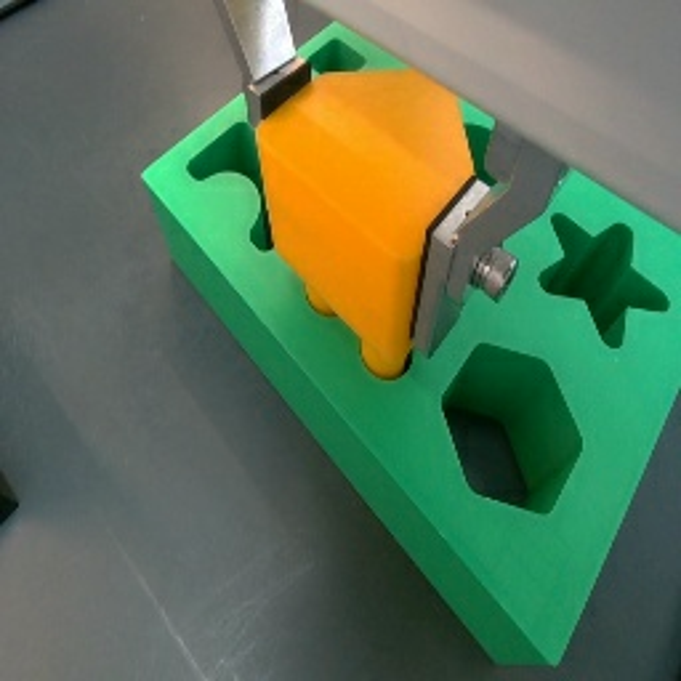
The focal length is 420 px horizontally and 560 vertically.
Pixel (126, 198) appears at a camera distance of 26.9 centimeters.
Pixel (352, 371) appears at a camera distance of 16.5 centimeters.
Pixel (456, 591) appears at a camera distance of 16.4 centimeters.
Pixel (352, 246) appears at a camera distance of 12.3 centimeters.
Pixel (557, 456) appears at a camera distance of 17.7 centimeters.
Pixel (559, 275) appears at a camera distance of 21.7 centimeters.
